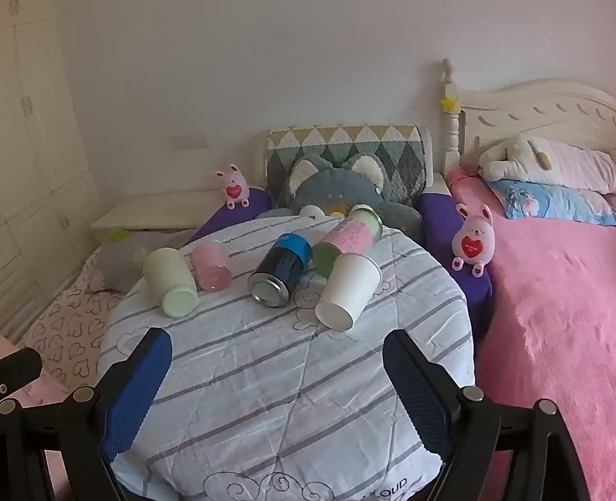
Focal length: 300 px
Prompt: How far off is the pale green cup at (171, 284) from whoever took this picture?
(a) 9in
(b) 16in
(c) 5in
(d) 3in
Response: b

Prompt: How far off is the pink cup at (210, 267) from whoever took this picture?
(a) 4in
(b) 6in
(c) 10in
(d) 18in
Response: d

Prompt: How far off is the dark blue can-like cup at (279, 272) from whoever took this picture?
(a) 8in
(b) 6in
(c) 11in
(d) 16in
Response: d

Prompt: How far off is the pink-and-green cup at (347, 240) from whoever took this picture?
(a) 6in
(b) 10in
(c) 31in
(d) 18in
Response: d

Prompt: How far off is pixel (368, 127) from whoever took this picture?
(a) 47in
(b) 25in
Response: a

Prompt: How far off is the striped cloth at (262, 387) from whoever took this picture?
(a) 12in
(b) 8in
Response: a

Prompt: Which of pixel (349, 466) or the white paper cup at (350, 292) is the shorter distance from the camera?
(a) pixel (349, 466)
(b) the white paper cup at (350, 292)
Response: a

